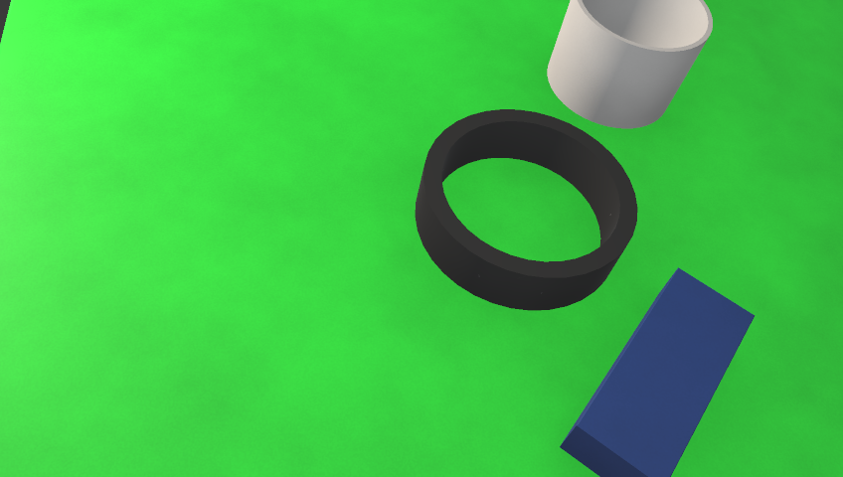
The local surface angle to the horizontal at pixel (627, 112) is 89 degrees.
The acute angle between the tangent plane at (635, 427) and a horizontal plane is 0 degrees.
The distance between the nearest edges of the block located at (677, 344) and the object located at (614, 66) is 9.8 cm.
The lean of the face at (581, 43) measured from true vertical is 1 degree.
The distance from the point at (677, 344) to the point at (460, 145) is 12.2 cm.
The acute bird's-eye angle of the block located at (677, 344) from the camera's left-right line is 54 degrees.
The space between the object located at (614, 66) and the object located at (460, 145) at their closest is 3.6 cm.
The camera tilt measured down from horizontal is 52 degrees.
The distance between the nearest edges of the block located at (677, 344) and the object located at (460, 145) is 2.1 cm.
